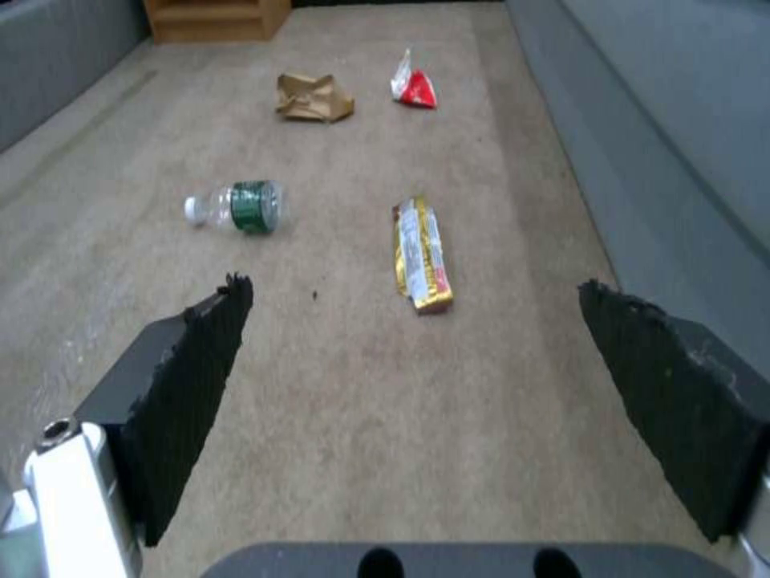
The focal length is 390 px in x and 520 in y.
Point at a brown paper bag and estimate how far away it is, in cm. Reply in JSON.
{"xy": [317, 99], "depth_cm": 88.5}
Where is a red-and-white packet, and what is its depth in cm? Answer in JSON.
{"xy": [410, 85], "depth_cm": 93.1}
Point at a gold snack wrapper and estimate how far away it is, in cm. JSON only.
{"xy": [418, 258], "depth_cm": 56.3}
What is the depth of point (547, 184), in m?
0.713
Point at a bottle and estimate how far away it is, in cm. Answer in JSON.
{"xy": [249, 205], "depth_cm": 61.6}
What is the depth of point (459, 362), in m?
0.482
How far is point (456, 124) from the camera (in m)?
0.875
